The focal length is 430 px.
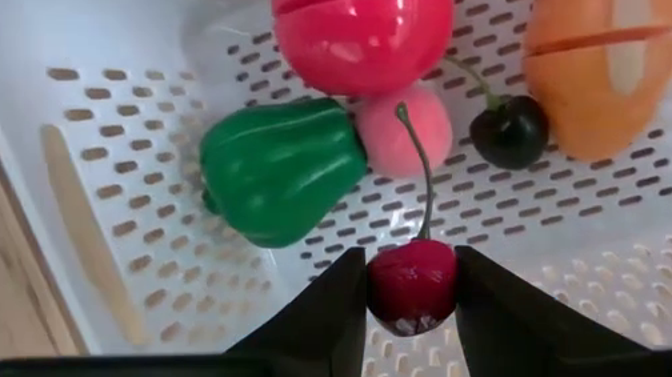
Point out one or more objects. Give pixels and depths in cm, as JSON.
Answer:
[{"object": "glossy red cherry", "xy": [411, 281], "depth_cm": 9.0}]

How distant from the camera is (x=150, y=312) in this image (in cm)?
12.7

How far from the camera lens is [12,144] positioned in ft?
0.34

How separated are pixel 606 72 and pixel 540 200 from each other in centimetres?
5.6

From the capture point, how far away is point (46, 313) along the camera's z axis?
0.23m

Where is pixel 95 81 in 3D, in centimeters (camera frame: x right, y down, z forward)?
(-6.8, -3.0, 12.9)

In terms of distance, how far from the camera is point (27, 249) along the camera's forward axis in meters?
0.22

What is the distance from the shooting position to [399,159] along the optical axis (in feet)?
0.47

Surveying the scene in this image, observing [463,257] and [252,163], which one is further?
[252,163]

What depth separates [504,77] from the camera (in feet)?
0.50

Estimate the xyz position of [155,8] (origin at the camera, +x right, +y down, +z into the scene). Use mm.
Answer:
(-58, -58, 145)

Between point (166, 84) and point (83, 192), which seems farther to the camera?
point (166, 84)

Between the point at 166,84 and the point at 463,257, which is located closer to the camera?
the point at 463,257

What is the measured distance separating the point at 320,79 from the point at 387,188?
60 millimetres

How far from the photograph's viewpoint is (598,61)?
118 mm

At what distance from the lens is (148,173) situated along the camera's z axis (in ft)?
0.46

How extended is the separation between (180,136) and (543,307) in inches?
5.19

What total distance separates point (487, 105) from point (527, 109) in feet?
0.07
